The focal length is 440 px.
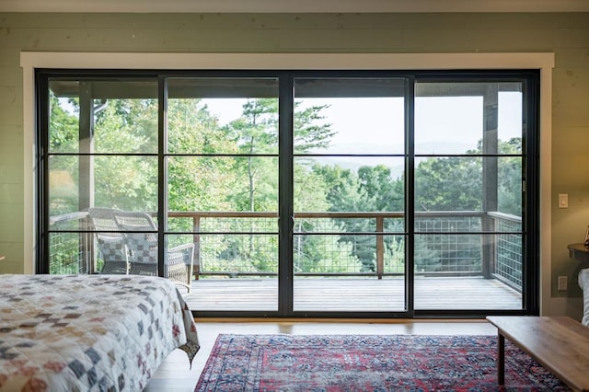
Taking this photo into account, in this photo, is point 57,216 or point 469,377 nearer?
point 469,377

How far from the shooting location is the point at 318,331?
3627 mm

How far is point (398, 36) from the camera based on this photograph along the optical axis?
3.91m

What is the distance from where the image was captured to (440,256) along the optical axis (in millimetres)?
4078

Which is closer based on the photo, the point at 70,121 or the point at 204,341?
the point at 204,341

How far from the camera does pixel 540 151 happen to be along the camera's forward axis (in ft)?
12.9

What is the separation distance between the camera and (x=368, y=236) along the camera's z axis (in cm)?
407

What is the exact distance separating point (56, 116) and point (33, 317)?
2555mm

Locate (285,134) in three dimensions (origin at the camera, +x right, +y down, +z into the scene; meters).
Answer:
(-0.08, -0.55, 3.99)

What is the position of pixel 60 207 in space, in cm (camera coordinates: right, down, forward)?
(-213, 10, 403)

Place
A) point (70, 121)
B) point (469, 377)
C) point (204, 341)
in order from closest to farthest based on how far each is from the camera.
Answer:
point (469, 377)
point (204, 341)
point (70, 121)

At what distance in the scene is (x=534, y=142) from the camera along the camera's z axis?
399 centimetres

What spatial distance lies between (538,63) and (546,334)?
2558 millimetres

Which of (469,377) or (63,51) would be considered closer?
(469,377)

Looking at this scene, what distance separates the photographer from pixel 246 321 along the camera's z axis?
154 inches

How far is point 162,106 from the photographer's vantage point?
13.0 ft

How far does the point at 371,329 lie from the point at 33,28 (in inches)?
154

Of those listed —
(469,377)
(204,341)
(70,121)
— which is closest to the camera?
(469,377)

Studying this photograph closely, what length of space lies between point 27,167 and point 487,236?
418 centimetres

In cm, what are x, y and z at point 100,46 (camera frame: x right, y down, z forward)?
(-171, -132, 391)

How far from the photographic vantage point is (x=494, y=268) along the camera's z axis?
4.09 metres

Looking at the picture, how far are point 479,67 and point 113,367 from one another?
365 centimetres

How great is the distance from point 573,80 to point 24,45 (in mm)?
4847
